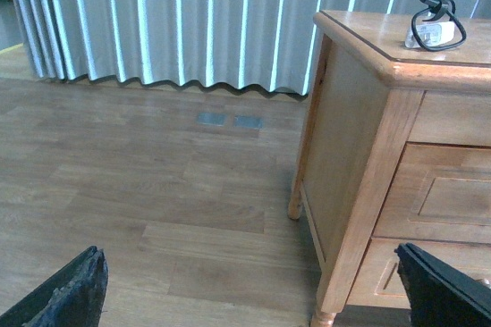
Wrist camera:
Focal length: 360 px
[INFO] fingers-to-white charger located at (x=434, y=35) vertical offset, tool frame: 17 mm up
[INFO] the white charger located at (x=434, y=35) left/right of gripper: right
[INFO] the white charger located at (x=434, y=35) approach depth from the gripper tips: 360 mm
